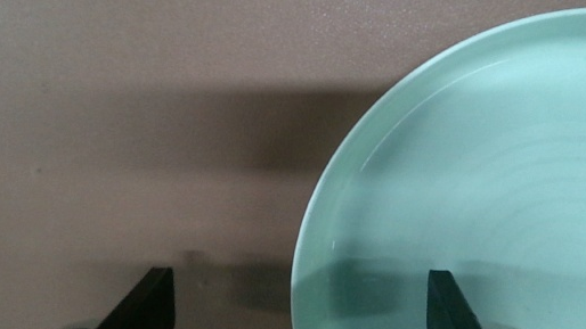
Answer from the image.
**Question:** Where does the green plate at (522, 165) sit relative to the end effector, in its frame, along all three axes (millimeters)?
**Answer:** 74 to the right, 47 up and 15 back

